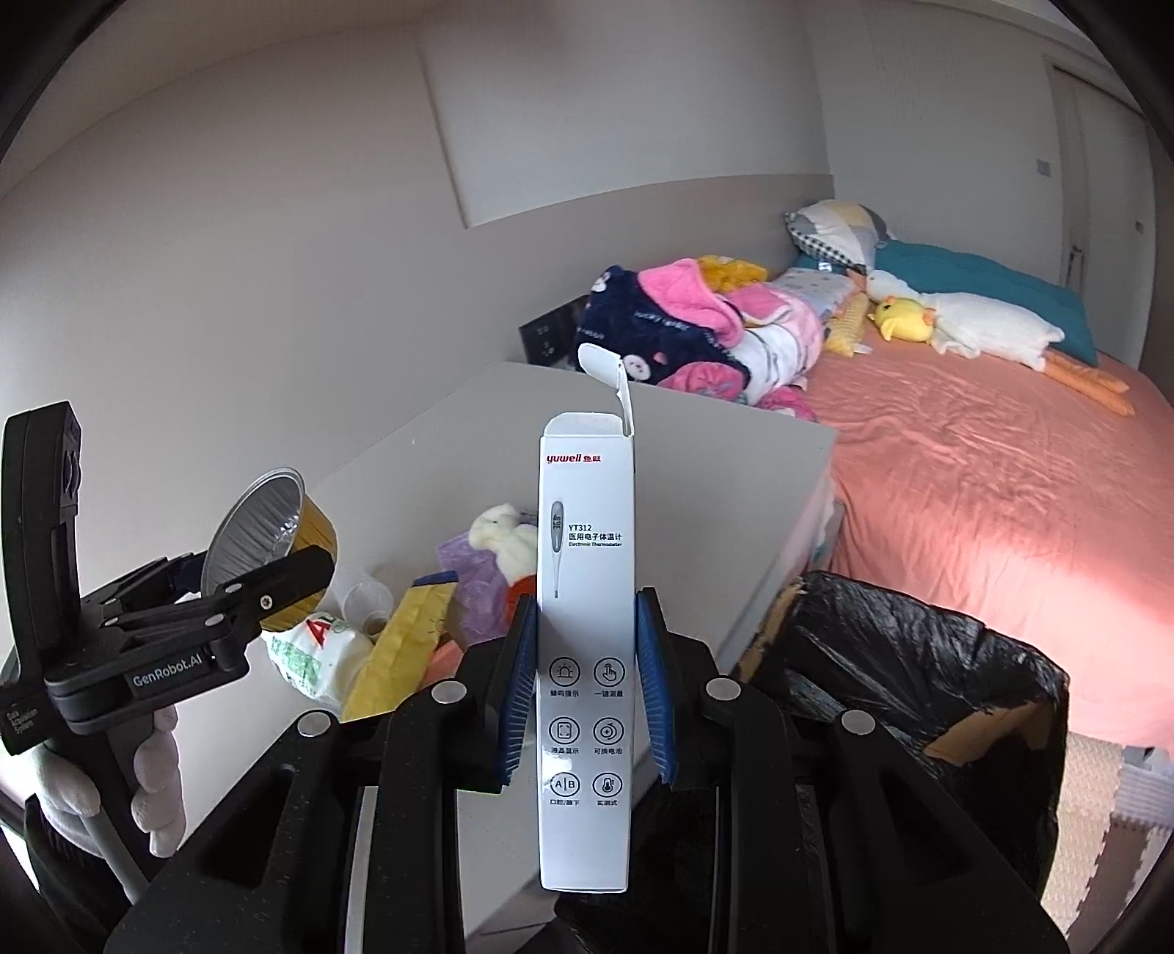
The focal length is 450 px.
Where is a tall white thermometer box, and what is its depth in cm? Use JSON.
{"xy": [588, 684], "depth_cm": 10.8}
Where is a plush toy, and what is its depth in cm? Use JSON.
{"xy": [902, 319], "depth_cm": 105.1}
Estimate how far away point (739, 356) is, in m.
0.70
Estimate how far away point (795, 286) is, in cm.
127.0
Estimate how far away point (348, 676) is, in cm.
24.7
